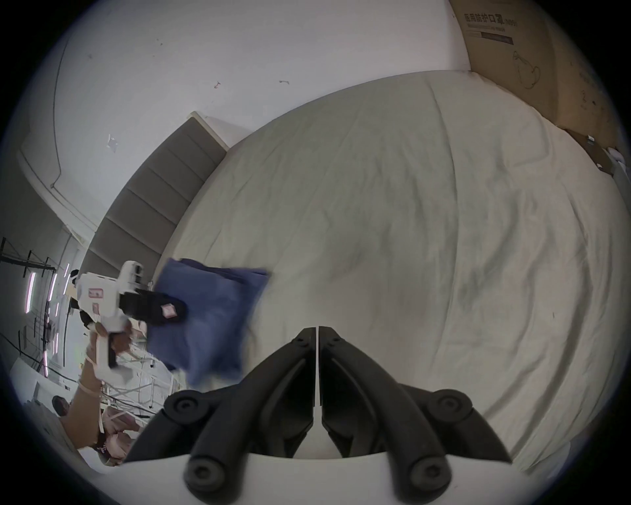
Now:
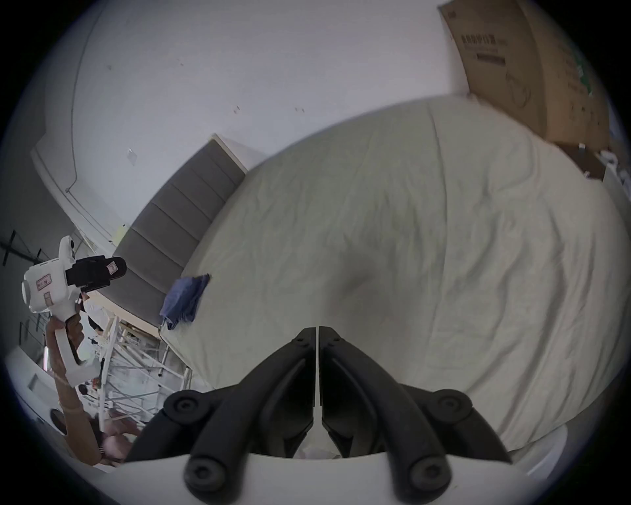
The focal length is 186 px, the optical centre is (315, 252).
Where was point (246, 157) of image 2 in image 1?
[227, 134]
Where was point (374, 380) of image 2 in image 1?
on the gripper
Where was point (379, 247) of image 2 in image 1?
[369, 226]
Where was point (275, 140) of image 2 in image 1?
[258, 115]
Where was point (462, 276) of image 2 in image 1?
[479, 267]
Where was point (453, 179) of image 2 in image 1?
[459, 148]
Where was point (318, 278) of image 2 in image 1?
[291, 265]
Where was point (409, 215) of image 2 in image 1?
[408, 186]
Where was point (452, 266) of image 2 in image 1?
[466, 254]
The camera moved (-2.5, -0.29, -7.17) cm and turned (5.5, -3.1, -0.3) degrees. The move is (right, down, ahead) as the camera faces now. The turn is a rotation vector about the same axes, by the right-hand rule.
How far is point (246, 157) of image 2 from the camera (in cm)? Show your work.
In image 1: (227, 134)
Lens distortion: too large to triangulate
Depth by eye ≈ 115.6 cm
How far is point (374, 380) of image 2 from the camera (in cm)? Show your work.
In image 1: it moves with the camera, so can't triangulate
Depth by eye ≈ 5.7 cm
